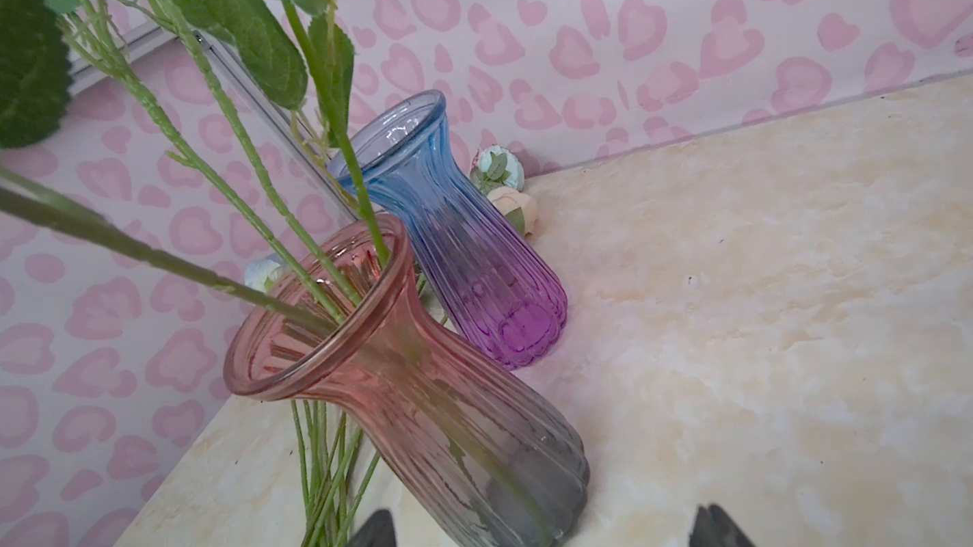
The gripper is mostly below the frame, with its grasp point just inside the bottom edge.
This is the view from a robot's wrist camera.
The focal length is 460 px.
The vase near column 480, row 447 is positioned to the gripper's left.
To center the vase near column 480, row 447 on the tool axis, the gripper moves 3 cm to the left and 10 cm down.
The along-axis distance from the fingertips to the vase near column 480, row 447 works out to 12 cm.
